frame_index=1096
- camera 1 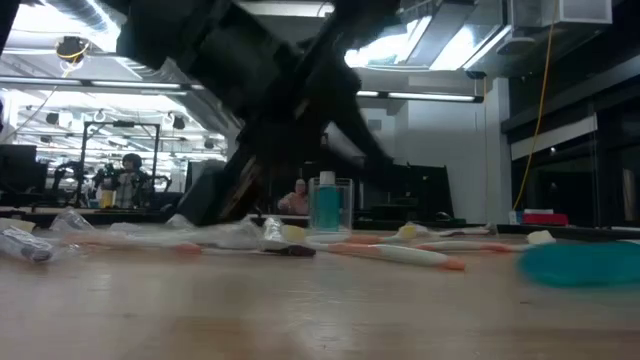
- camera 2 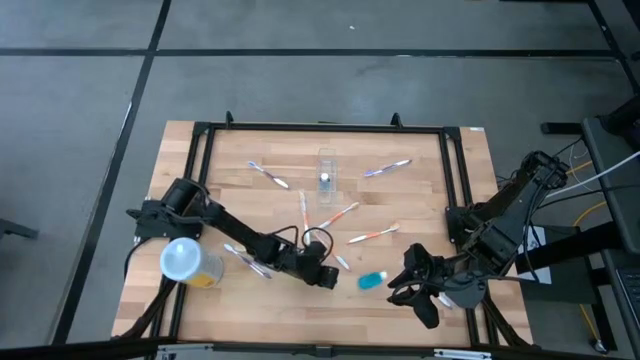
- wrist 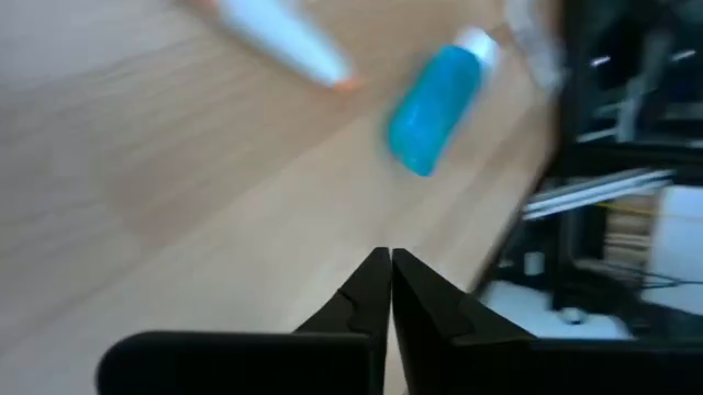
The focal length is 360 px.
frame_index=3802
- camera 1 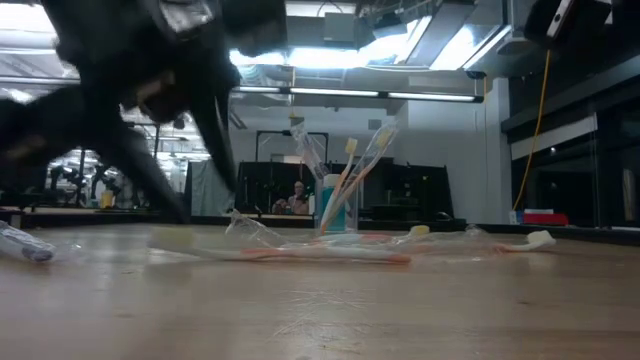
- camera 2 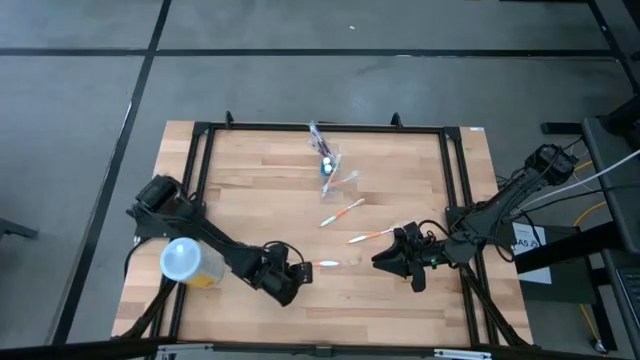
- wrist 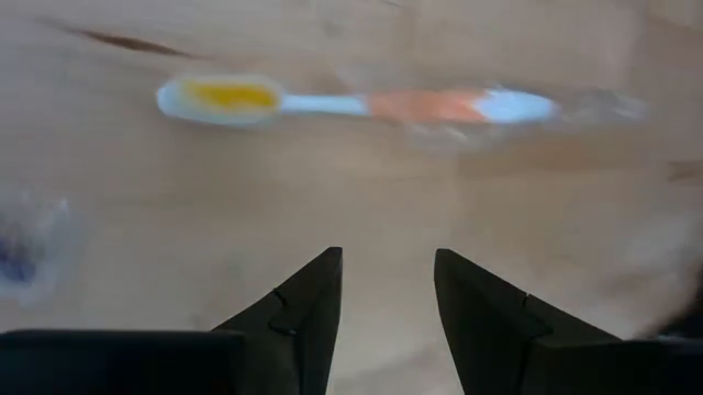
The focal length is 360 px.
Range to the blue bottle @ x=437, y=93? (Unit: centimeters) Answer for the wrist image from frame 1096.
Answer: Maybe 19.3 centimeters.
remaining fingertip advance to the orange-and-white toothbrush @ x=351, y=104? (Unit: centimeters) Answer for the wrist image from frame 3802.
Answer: 4.2 centimeters in the pointing direction.
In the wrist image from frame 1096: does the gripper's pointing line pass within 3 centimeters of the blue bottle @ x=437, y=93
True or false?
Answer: False
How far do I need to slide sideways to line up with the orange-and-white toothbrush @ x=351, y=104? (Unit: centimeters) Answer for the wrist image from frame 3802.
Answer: 1.1 centimeters to the left or so.
